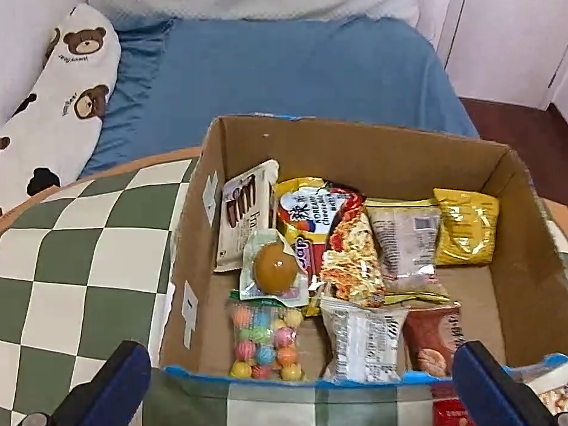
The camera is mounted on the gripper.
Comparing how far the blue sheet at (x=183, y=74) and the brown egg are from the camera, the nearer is the brown egg.
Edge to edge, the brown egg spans 0.038 metres.
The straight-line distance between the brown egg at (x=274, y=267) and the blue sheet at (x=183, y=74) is 1.074 metres.
